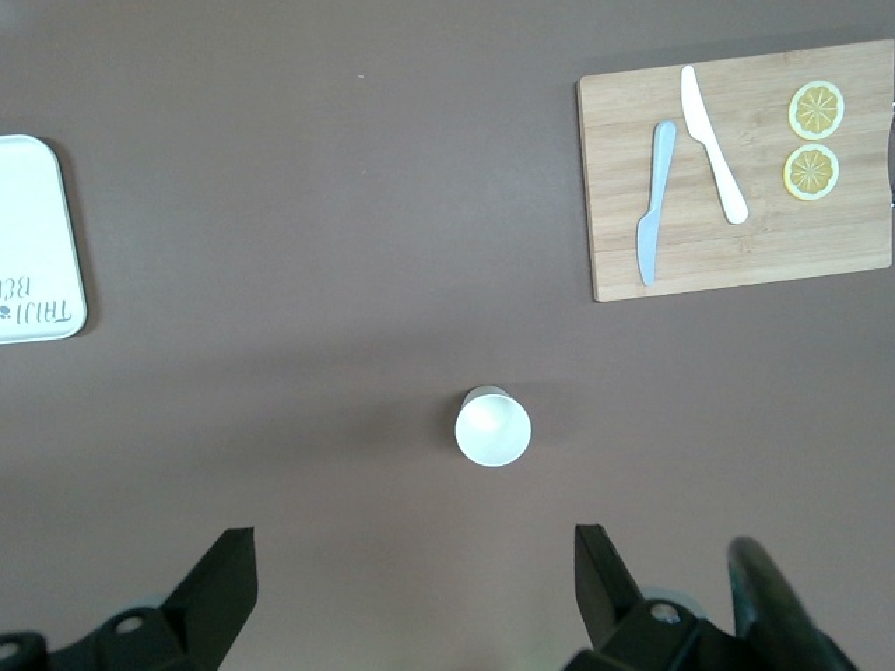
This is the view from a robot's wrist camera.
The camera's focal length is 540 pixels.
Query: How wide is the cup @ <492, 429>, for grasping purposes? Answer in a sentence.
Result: The real width of the cup @ <492, 429> is roughly 79 millimeters.
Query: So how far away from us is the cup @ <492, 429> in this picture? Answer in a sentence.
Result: The picture puts the cup @ <492, 429> at a depth of 553 millimeters.
